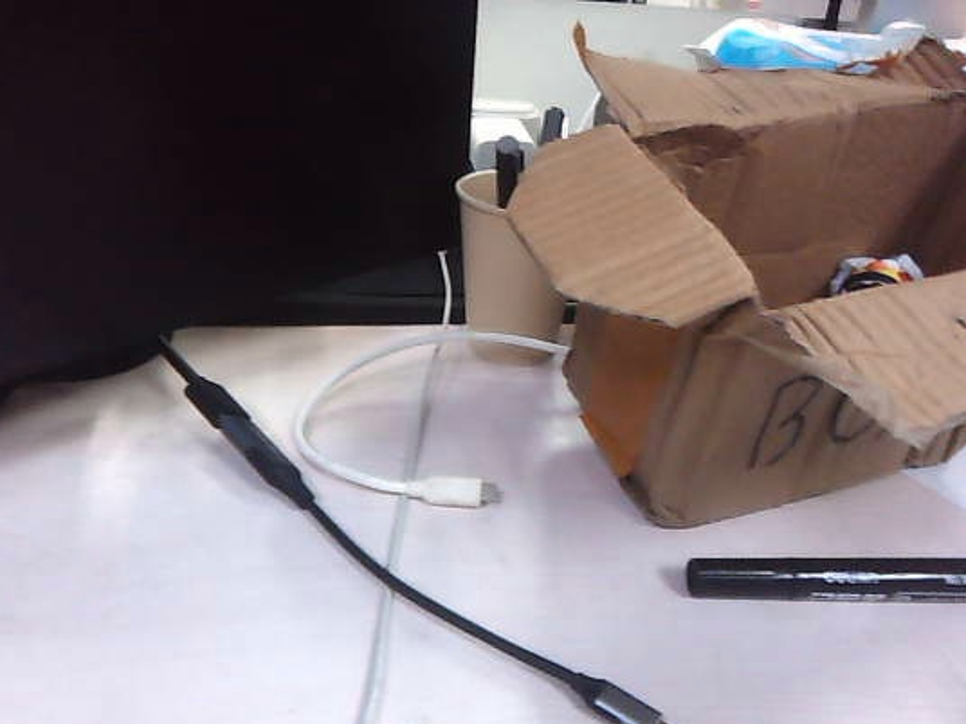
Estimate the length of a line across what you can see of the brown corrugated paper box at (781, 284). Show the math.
True size: about 19.0 cm
Opposite edges: (781, 72), (781, 503)
Size in pixels = 503 - 72 = 431 px
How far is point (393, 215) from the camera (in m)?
0.43
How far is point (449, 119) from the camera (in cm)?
42.4
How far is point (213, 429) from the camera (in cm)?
39.2
